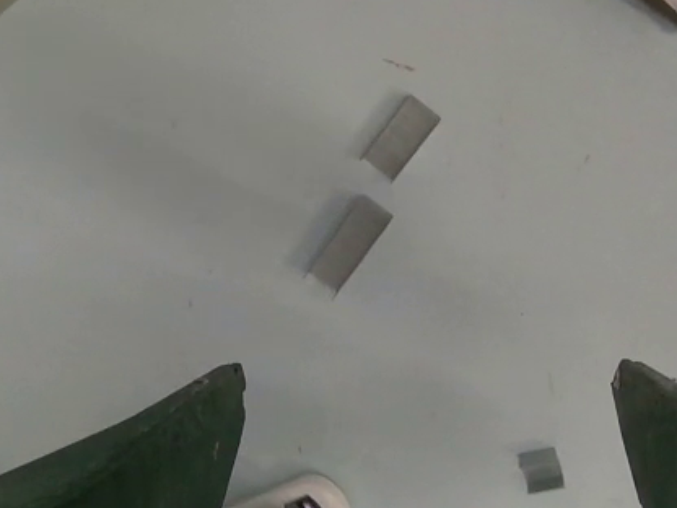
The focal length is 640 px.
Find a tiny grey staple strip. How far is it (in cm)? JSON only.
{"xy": [414, 121], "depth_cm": 20.4}
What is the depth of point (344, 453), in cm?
25.4
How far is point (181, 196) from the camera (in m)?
0.22
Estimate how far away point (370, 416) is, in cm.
24.7
